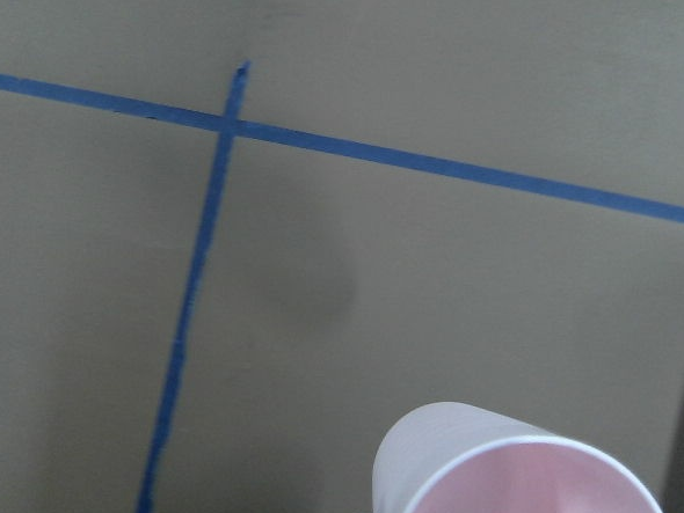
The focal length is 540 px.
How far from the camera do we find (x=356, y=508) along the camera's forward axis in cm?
33.2

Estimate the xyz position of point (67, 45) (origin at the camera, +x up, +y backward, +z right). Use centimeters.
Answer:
(13.1, -33.6, -17.0)

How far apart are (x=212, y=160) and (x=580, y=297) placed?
0.799ft

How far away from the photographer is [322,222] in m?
0.34

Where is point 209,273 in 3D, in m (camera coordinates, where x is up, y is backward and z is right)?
(-0.011, -0.334, -0.082)

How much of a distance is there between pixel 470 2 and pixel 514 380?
0.24 metres

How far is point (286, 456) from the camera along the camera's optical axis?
1.088 ft

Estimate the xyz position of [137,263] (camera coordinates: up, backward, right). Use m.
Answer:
(-0.004, -0.334, -0.126)

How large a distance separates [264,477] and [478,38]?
303 millimetres

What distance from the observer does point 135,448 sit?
0.33 metres

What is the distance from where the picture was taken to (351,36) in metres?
0.34

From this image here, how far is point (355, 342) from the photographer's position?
334 millimetres

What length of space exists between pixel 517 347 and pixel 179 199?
229 millimetres

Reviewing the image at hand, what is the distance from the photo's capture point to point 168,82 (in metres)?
0.34

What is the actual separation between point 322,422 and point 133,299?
139 mm

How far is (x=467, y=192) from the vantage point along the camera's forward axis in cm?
33.6

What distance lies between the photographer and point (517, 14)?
0.34 meters

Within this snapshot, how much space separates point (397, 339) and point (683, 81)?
0.24 m
